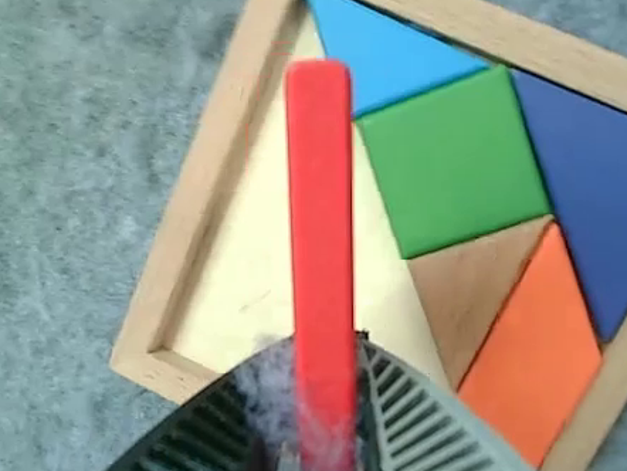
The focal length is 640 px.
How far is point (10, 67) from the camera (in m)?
0.172
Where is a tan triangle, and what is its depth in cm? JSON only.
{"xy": [473, 294], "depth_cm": 14.3}
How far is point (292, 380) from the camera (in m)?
0.108
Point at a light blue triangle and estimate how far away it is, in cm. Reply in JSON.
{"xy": [382, 47], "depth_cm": 13.6}
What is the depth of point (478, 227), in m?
0.141
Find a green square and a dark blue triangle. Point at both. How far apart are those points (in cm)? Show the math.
Green square: at (453, 162), depth ≈ 13.9 cm
Dark blue triangle: at (623, 189), depth ≈ 13.5 cm
Gap across the image ≈ 3.5 cm
Depth gap = 13.9 - 13.5 = 0.4 cm
Total distance = sqrt(gap across the image^2 + depth gap^2) = sqrt(3.5^2 + 0.4^2) = 3.5 cm
